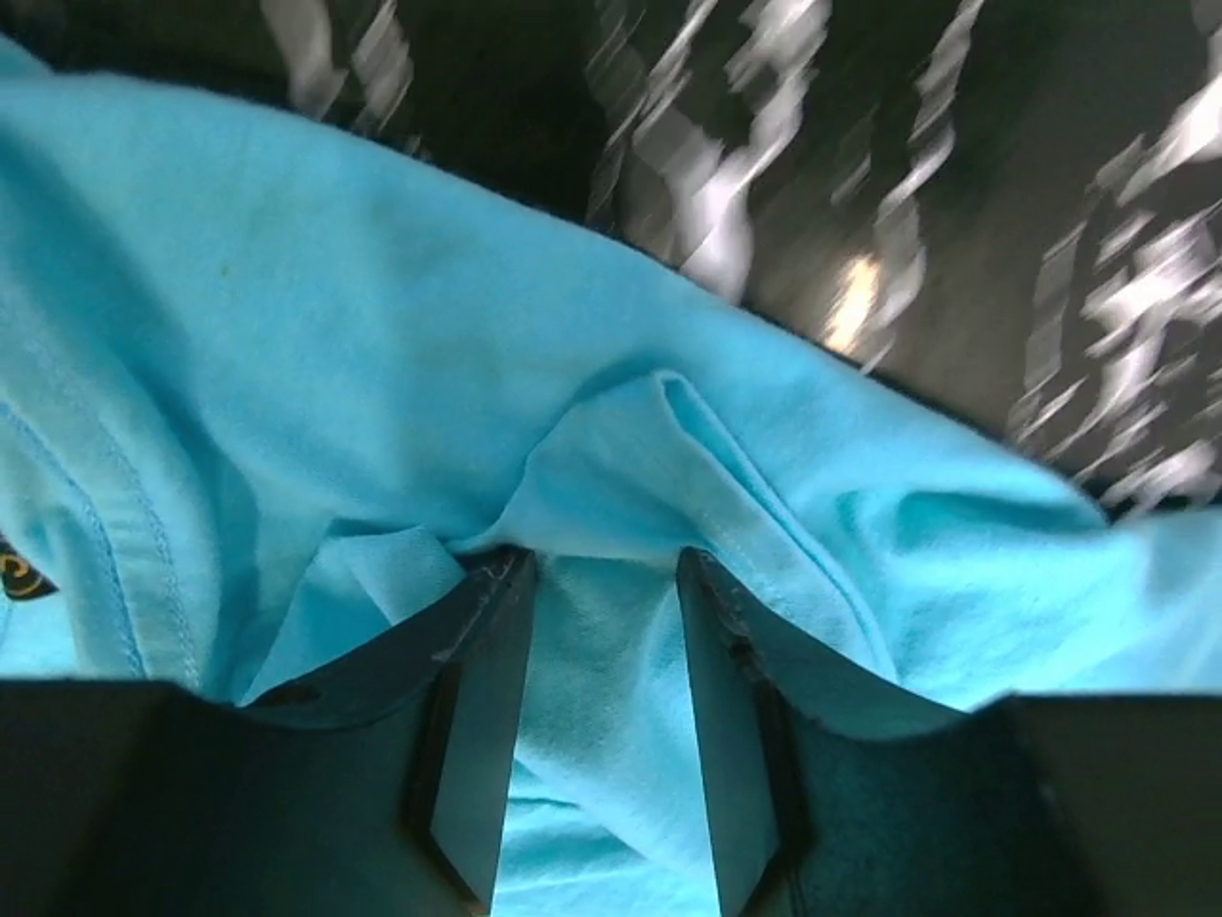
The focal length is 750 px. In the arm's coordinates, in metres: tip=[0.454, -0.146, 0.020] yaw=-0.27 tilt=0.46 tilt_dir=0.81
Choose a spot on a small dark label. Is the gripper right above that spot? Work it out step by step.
Small dark label: pixel (23, 581)
Going straight down, the gripper lands at: (604, 562)
Error right in the picture ≈ -0.105 m
Error up in the picture ≈ 0.004 m
Picture right, in the arm's axes = (cos(yaw), sin(yaw)) = (cos(-0.27), sin(-0.27)) = (0.964, -0.267)
Picture up, in the arm's axes = (-sin(yaw), cos(yaw)) = (0.267, 0.964)
Move = error right × picture right + error up × picture up = -0.105 × (0.964, -0.267) + 0.004 × (0.267, 0.964) = (-0.100, 0.032) m
New position = tip + move = (0.454, -0.146) + (-0.100, 0.032) = (0.354, -0.114) m
Length of the move = √((-0.100)² + 0.032²) = 0.105 m
Lined up (within 0.02 m)? 0.105 ≥ 0.02, so no
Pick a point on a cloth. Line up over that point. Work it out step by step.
Cloth: pixel (308, 371)
Going straight down, the gripper lands at: (604, 562)
Error right in the picture ≈ -0.050 m
Error up in the picture ≈ 0.041 m
Picture right, in the arm's axes = (cos(yaw), sin(yaw)) = (cos(-0.27), sin(-0.27)) = (0.964, -0.267)
Picture up, in the arm's axes = (-sin(yaw), cos(yaw)) = (0.267, 0.964)
Move = error right × picture right + error up × picture up = -0.050 × (0.964, -0.267) + 0.041 × (0.267, 0.964) = (-0.037, 0.053) m
New position = tip + move = (0.454, -0.146) + (-0.037, 0.053) = (0.417, -0.093) m
Length of the move = √((-0.037)² + 0.053²) = 0.065 m
Lined up before moving (within 0.02 m)? 0.065 ≥ 0.02, so no
